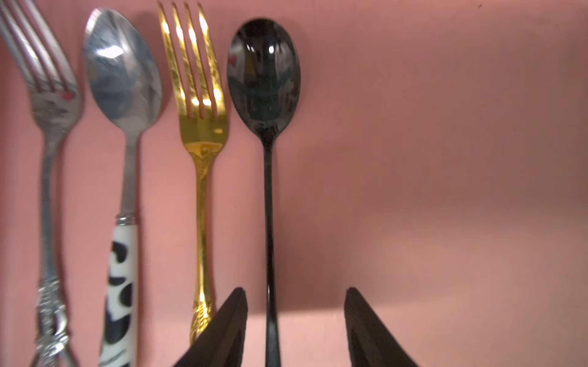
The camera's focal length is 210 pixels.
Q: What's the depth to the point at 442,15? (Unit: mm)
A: Roughly 133 millimetres
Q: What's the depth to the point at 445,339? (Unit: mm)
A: Roughly 124 millimetres
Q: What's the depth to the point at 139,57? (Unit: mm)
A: Roughly 104 millimetres
